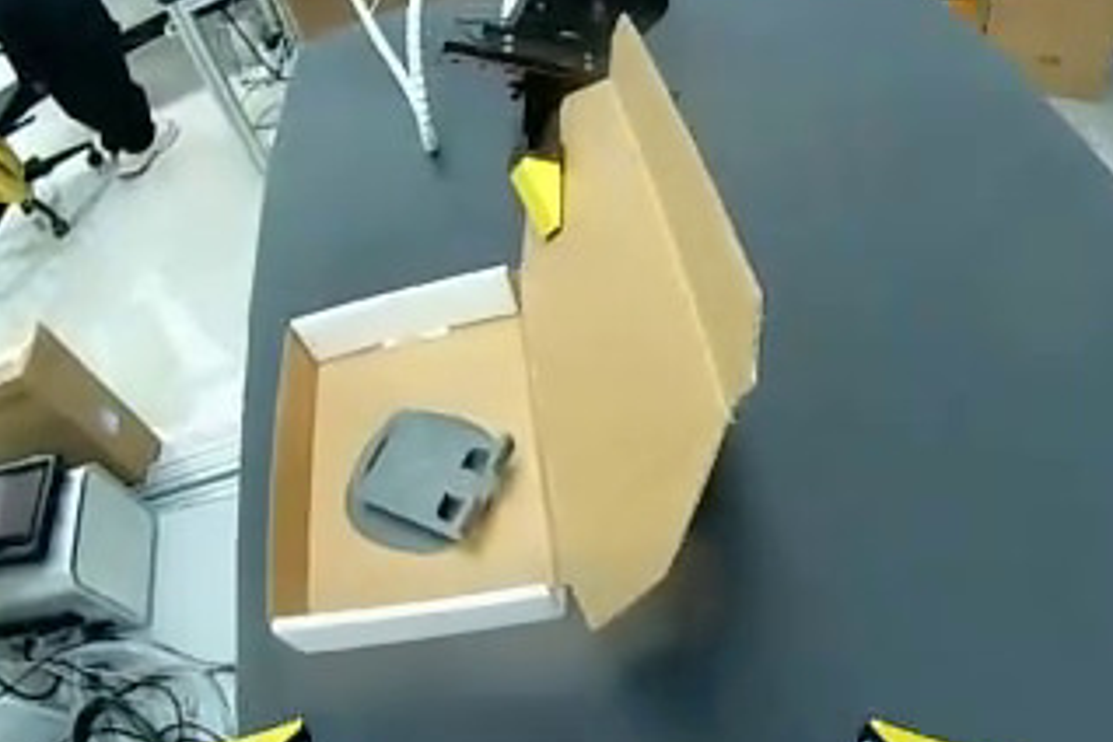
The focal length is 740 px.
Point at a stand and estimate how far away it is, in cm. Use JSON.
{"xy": [428, 474], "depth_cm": 38.3}
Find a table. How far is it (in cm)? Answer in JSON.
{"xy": [1041, 344], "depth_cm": 40.0}
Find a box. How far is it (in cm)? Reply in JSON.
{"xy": [414, 614], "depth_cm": 33.3}
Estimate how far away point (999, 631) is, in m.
0.327
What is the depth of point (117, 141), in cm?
187.0
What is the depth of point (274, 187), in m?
0.554
